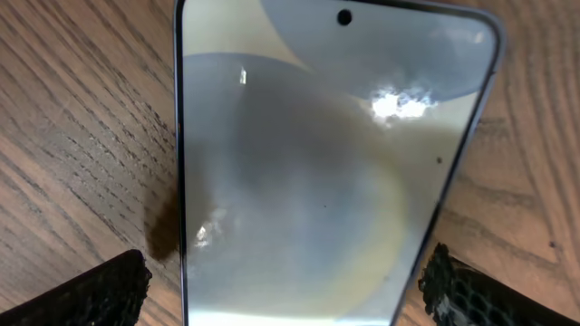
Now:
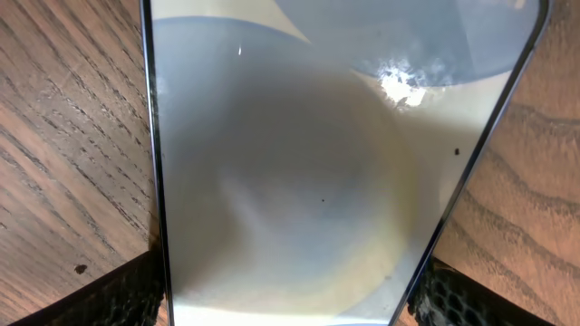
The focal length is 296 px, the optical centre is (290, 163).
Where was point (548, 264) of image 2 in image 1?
[510, 255]
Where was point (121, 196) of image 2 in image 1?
[111, 214]
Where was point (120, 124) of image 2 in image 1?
[105, 150]
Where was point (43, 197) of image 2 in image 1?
[43, 219]
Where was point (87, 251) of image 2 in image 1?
[82, 266]
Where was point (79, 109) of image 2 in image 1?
[71, 139]
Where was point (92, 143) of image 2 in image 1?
[83, 168]
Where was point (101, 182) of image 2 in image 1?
[93, 202]
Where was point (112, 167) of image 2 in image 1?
[101, 188]
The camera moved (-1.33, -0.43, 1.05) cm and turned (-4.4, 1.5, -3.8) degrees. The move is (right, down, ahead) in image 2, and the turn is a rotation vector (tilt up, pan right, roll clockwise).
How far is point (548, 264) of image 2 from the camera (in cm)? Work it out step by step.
Match in image 1: (510, 255)
Lens distortion: small
Without the rotation = (510, 255) rotated by (4.4, -1.5, 3.8) degrees = (488, 243)
Shift in x = 488 - 548 = -60 px
Pixels from centre = 488 - 290 = 198 px
Depth = (focal length · move right - pixels from centre · move ahead) / shift = (296 · (-1.33) - 198 · 1.05) / (-60) = (-393.68 - 207.9) / (-60) = -601.58 / (-60) = 10.0 cm
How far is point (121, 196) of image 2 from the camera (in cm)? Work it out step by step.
Match in image 1: (111, 214)
Lens distortion: small
Without the rotation = (111, 214) rotated by (4.4, -1.5, 3.8) degrees = (100, 179)
Shift in x = 100 - 121 = -21 px
Pixels from centre = 100 - 290 = -190 px
Depth = (focal length · move right - pixels from centre · move ahead) / shift = (296 · (-1.33) - (-190) · 1.05) / (-21) = (-393.68 - (-199.5)) / (-21) = -194.18 / (-21) = 9.2 cm
